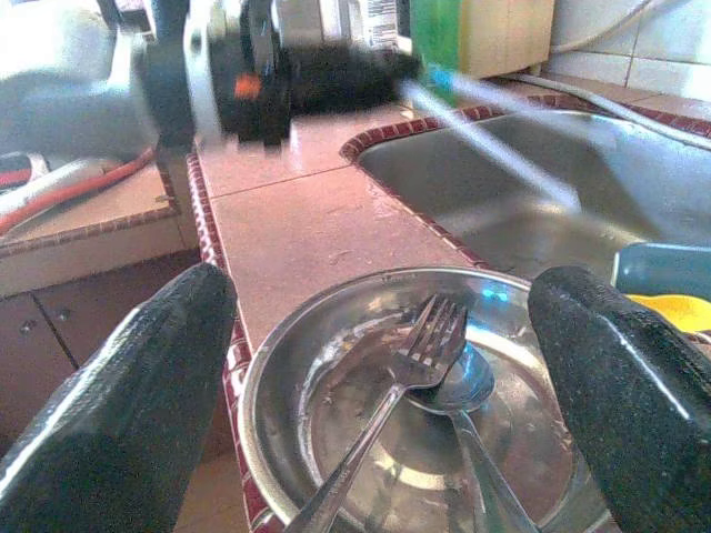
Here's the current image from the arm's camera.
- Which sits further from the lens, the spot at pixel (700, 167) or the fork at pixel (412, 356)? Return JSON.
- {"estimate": "spot at pixel (700, 167)"}
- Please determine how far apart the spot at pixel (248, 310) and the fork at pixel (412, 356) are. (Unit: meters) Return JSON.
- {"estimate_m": 0.116}
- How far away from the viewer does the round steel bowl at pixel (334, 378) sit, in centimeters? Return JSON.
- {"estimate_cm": 21.9}
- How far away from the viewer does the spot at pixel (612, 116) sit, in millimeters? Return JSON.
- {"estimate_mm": 532}
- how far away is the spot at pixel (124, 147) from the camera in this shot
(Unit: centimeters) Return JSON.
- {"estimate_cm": 23.0}
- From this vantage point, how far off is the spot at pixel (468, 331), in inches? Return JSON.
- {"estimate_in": 9.1}
